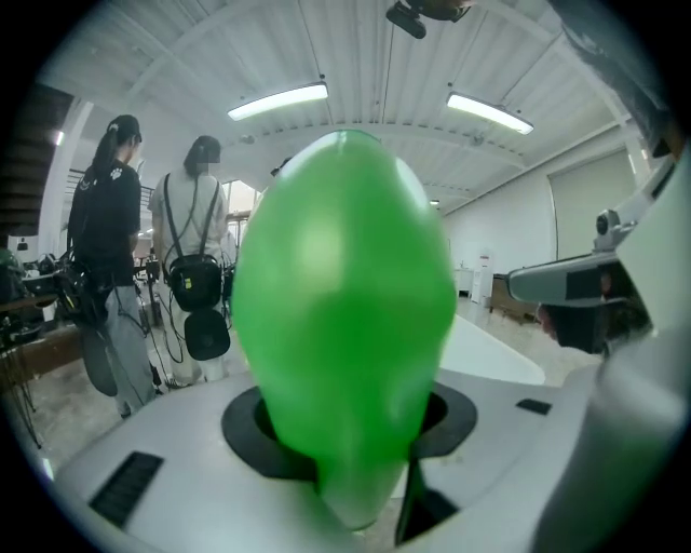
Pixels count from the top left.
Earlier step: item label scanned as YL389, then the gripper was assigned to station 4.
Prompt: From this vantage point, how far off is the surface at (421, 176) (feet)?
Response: ~10.9 feet

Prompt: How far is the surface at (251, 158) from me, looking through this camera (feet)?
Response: ~8.0 feet

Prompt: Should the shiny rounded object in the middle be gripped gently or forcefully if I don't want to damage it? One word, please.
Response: Gently

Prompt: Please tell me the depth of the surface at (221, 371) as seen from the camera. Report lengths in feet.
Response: ~2.6 feet

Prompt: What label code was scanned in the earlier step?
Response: It was YL389.

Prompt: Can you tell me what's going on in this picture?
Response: A shiny, rounded green object fills the middle of a fisheye view between pale gripper parts, with two people standing off to the left in a bright white room.

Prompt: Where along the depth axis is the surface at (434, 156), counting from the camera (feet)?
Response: ~8.1 feet

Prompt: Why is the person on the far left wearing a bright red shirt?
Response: The shirt on the person at the far left is black, not red.

